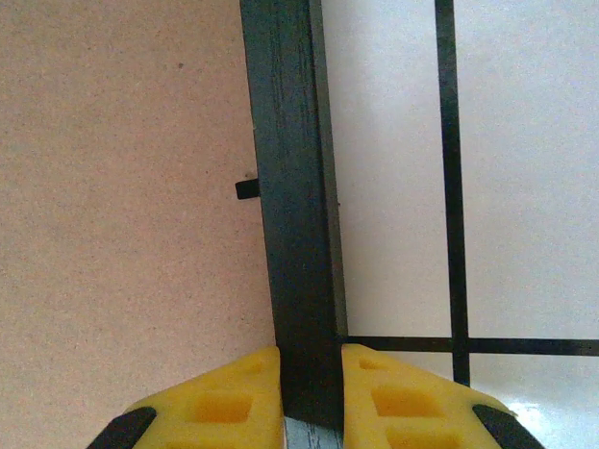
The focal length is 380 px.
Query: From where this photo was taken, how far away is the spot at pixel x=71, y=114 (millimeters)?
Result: Maybe 114 millimeters.
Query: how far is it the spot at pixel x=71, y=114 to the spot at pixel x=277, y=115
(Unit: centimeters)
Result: approx 7.2 centimeters
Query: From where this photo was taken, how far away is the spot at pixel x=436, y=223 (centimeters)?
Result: Estimated at 9.1 centimeters.
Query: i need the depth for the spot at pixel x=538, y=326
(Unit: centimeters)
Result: The camera is 8.8 centimeters from the spot at pixel x=538, y=326.
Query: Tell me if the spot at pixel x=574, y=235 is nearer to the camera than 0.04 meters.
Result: no
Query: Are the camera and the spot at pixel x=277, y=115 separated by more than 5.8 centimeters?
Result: yes
